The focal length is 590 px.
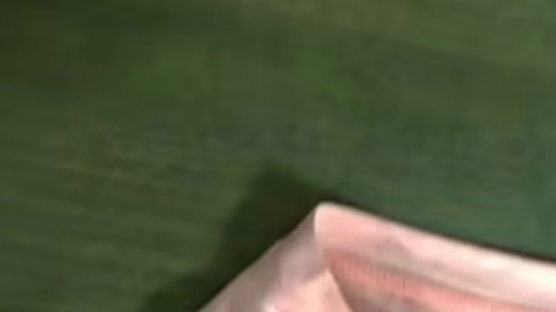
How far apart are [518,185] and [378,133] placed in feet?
0.159

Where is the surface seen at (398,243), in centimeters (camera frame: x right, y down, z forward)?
(3.7, 2.7, 18.1)

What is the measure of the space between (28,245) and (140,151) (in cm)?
4.2

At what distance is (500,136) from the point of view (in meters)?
0.187

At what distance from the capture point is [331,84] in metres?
0.182

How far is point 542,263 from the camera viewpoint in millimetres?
185

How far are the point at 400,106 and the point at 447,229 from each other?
0.041m

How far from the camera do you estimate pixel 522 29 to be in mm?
189

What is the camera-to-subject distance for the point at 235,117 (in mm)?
179

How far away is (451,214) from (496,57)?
5.3cm

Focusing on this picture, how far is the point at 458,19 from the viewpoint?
0.615 ft

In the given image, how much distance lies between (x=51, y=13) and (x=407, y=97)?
0.110 m

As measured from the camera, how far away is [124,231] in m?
0.174

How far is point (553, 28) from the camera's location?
19.0 centimetres

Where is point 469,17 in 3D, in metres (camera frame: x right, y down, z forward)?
(0.061, -0.044, 0.188)

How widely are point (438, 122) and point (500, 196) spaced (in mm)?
31

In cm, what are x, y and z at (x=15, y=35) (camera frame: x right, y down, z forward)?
(-7.7, -3.5, 17.4)

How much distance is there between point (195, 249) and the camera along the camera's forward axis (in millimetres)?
176
